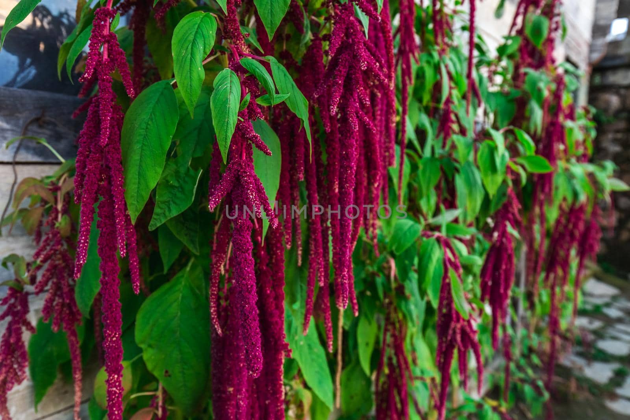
the green leaf at (181, 337) est. width = 4 inches.
the drooping magenta flower tassel at (501, 263) tip-to-tip length = 12 inches.
farther object (the green leaf at (181, 337) | the drooping magenta flower tassel at (501, 263)) = The drooping magenta flower tassel.
